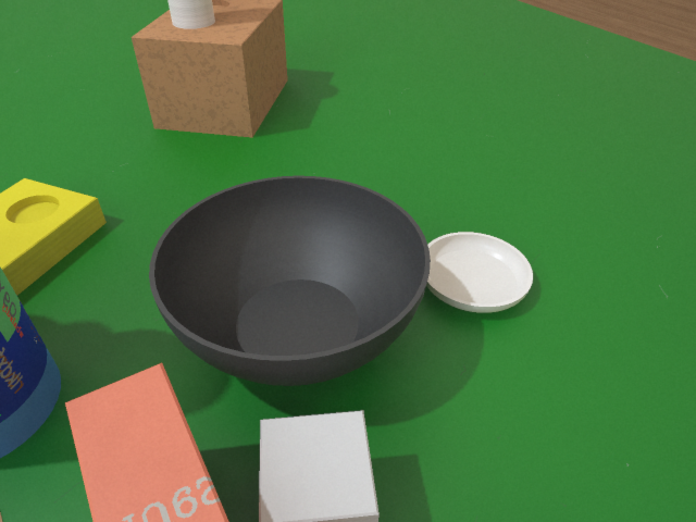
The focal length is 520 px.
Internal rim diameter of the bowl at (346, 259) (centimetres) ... 10.0
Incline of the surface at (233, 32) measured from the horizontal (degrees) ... 0
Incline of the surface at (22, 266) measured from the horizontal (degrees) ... 90
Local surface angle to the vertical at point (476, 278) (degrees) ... 90
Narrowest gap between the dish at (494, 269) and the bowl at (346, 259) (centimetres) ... 1.9
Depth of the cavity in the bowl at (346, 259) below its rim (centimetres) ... 4.0
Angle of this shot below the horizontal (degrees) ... 41
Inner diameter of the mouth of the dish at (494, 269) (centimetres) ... 4.8
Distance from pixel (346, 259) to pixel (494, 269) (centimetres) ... 7.2
